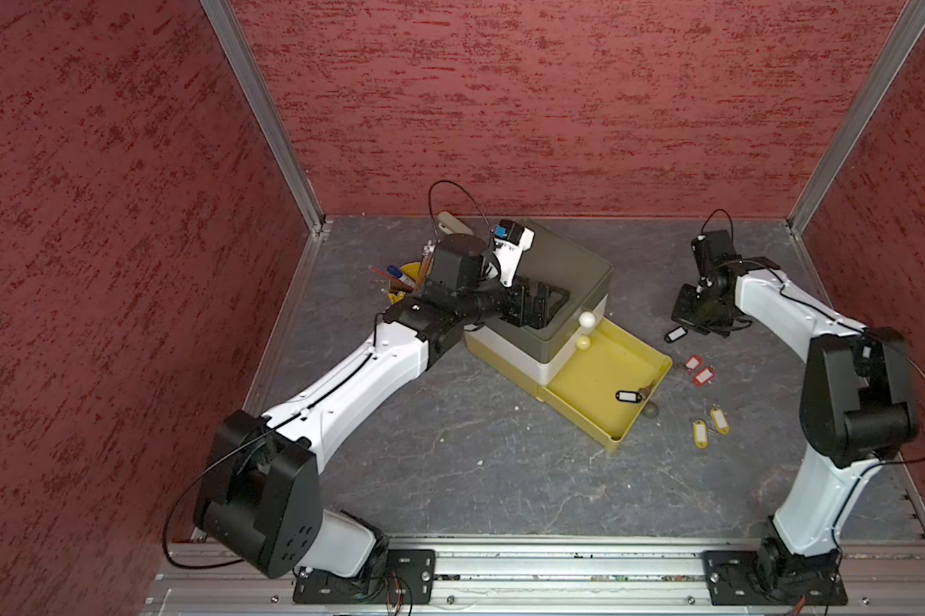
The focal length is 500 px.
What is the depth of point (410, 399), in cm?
94.0
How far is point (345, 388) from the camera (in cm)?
49.7
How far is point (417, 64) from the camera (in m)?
0.96
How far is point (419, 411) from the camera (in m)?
0.93
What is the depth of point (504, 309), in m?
0.72
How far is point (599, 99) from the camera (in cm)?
101.6
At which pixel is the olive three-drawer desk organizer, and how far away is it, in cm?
(531, 357), 82.8 cm
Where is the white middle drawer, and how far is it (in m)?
(506, 346), 0.847 m
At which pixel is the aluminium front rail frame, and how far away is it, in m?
(488, 594), 0.744 m
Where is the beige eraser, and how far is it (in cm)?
(447, 222), 118.4 cm
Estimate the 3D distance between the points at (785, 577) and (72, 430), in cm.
91.7
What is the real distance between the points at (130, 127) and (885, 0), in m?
1.21
